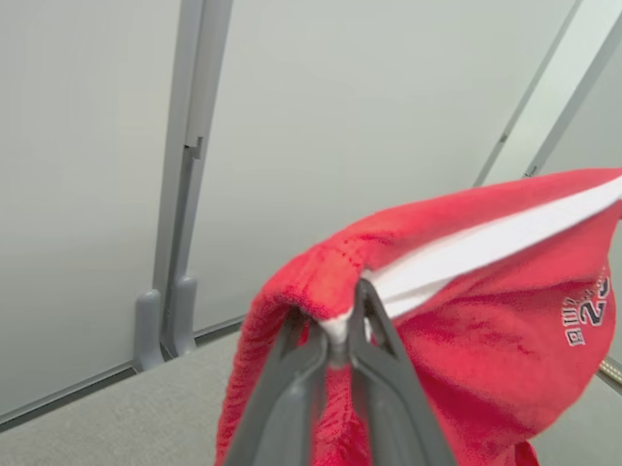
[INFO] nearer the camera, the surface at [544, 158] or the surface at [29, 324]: the surface at [29, 324]
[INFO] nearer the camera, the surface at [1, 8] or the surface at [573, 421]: the surface at [1, 8]
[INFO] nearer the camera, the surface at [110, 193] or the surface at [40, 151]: the surface at [40, 151]
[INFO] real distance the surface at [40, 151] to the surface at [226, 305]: 38 centimeters
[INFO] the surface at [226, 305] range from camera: 68 centimeters
